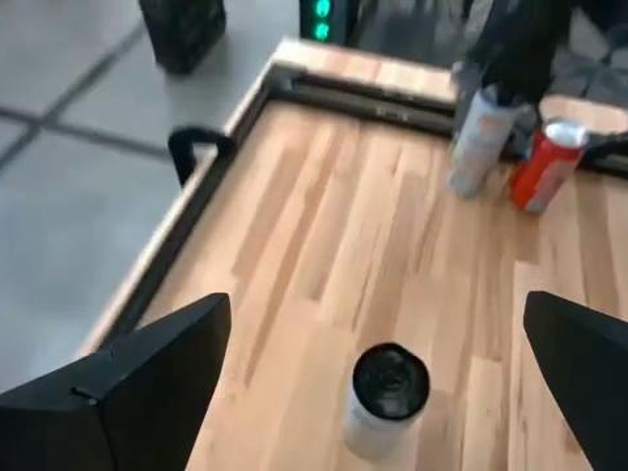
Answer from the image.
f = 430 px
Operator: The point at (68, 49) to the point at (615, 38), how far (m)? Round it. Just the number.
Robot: 2.6
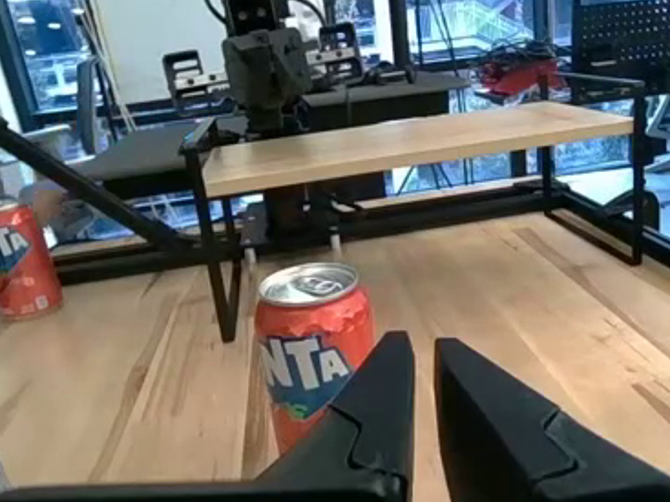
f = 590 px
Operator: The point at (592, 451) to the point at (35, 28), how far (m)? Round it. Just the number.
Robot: 4.0
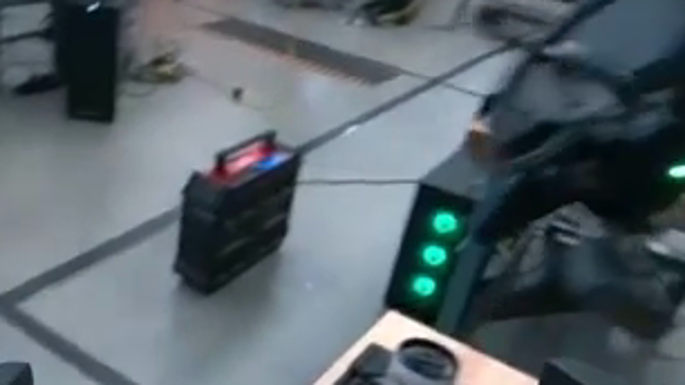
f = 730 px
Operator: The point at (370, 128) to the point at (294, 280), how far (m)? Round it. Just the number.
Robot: 1.7
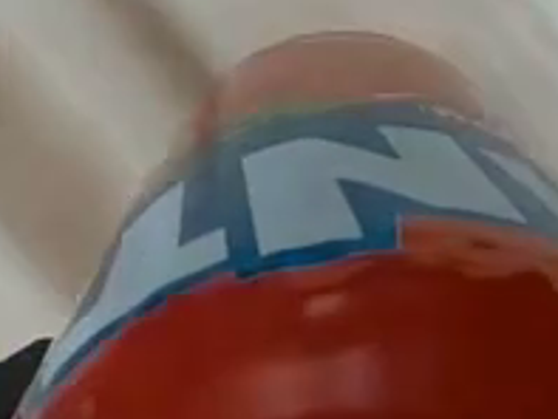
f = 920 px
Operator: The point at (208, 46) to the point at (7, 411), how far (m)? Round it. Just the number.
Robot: 0.2
